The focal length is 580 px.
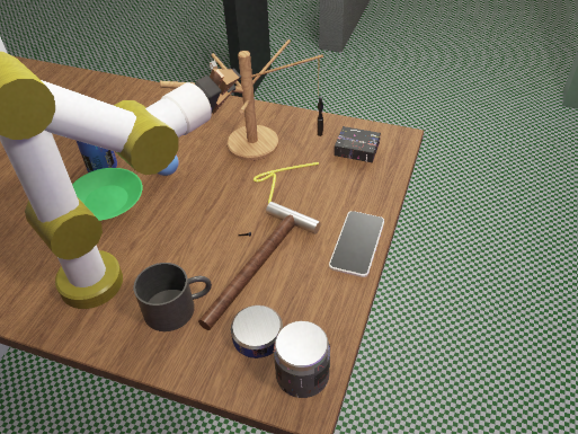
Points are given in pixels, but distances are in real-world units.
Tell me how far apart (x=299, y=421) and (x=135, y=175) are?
0.630 metres

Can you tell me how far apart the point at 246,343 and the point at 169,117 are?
0.375 m

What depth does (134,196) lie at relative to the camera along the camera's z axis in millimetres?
1190

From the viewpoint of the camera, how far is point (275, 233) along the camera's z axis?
1091 mm

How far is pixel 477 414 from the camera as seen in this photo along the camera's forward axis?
67.57 inches

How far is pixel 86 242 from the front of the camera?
0.928 m

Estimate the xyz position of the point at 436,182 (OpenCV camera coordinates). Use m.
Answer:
(0.618, -0.146, 2.419)

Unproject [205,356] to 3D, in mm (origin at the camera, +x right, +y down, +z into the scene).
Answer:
(-136, 227, 943)

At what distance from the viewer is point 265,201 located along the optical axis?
1.190 m

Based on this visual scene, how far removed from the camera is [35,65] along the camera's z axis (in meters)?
1.584

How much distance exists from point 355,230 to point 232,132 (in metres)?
0.402

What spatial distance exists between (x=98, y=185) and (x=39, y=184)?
39.9 centimetres

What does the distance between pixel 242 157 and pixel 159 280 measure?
37.8 cm

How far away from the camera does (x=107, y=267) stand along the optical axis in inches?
40.74

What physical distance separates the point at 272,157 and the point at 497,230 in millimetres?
1269

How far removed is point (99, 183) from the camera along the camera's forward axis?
4.040 ft

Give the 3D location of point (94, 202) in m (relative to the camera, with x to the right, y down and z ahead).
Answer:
(-0.402, -0.030, 1.198)

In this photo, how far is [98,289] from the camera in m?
1.002
